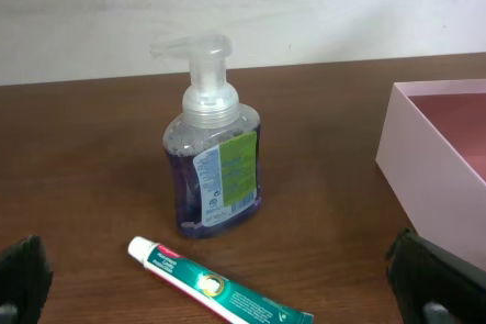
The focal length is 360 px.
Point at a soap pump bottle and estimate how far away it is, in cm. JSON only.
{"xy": [213, 133], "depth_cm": 25.6}
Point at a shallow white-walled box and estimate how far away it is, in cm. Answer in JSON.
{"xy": [476, 148], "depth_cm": 37.1}
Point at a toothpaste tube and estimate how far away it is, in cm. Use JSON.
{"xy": [235, 302], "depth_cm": 24.0}
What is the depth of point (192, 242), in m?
0.30
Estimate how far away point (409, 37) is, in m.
0.61
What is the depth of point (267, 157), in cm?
40.0
